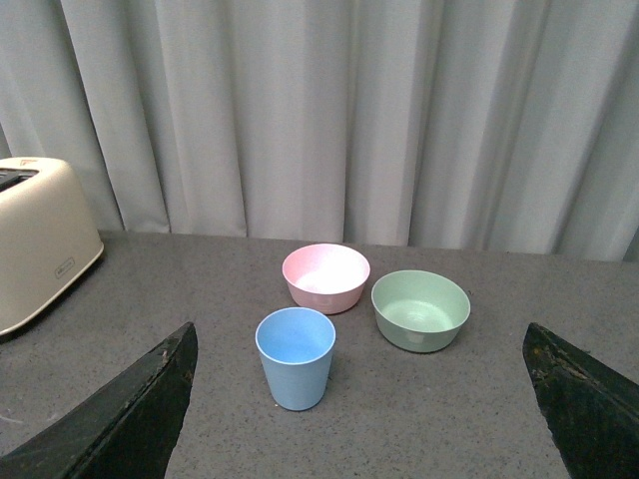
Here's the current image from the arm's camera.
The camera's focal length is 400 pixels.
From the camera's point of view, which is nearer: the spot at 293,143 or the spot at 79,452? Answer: spot at 79,452
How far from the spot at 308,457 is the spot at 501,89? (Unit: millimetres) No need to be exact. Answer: 528
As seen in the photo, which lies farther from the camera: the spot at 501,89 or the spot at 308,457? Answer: spot at 501,89
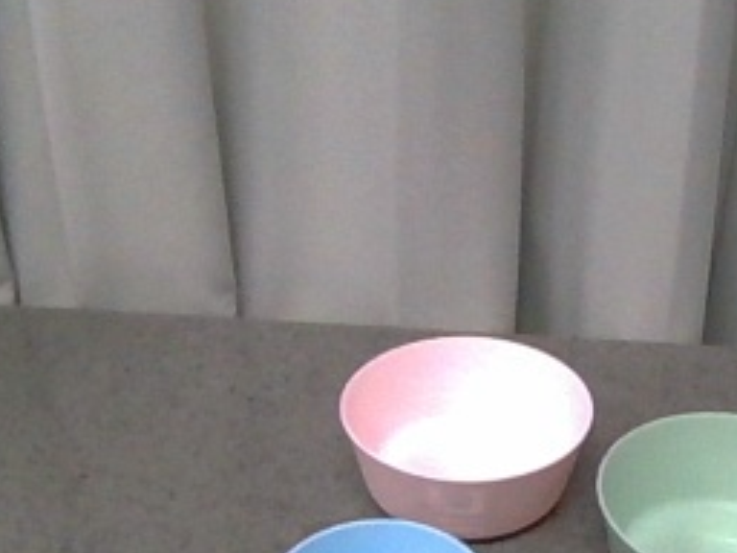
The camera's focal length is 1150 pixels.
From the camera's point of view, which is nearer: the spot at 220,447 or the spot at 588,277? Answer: spot at 220,447
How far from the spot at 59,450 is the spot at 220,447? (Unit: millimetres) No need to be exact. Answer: 83
